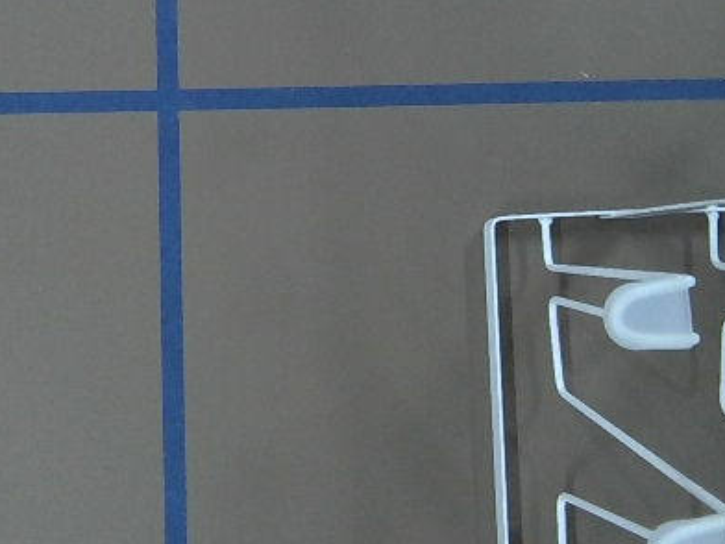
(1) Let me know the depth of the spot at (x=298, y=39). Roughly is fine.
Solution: The spot at (x=298, y=39) sits about 16in away.
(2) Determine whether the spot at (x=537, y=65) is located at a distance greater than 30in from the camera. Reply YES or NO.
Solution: NO
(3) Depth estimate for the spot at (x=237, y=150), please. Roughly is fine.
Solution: I'd say 16in.
